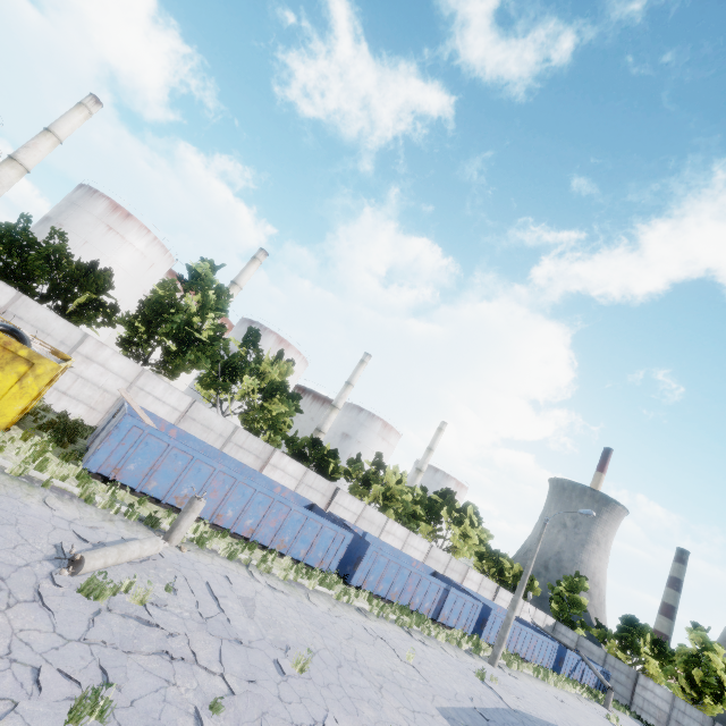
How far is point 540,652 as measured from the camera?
29016mm

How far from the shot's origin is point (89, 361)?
687 inches

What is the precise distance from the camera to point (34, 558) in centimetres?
686

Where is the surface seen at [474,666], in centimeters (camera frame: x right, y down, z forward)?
(559, 1519, 1817)

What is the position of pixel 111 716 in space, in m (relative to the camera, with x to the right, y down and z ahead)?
(-3.34, 4.70, 4.83)

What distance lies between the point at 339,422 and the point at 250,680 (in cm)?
6028

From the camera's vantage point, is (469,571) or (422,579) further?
(469,571)

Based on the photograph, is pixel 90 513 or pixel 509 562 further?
pixel 509 562

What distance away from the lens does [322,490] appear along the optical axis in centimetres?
2506

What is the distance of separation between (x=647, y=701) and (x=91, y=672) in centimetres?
5321

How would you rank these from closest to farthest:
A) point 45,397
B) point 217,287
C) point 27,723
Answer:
1. point 27,723
2. point 45,397
3. point 217,287

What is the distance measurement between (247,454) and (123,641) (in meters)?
15.9

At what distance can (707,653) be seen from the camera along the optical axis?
120 feet

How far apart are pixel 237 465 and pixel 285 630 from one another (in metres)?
10.1

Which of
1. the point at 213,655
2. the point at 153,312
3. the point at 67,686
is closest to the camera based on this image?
the point at 67,686

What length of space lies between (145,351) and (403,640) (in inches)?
803

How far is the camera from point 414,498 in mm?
37844

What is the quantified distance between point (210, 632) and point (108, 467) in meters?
7.28

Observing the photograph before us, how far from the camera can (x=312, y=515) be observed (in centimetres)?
1672

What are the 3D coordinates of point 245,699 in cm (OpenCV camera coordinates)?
(-206, 590, 637)

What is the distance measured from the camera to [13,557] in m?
6.55

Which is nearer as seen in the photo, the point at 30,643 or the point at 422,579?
the point at 30,643

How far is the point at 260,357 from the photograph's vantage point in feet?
87.5
